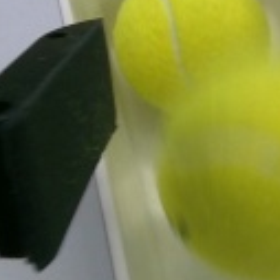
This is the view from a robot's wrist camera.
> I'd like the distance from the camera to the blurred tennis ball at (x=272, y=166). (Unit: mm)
128 mm from the camera.
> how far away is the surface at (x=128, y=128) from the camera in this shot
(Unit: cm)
That's 23.1 cm.
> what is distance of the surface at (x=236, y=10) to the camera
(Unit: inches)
7.2 in from the camera.
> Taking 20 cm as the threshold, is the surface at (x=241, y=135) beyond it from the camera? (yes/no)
No
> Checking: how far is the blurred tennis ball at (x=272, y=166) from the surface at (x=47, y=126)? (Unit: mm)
About 68 mm, straight-line.
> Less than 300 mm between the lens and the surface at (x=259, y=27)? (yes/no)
Yes
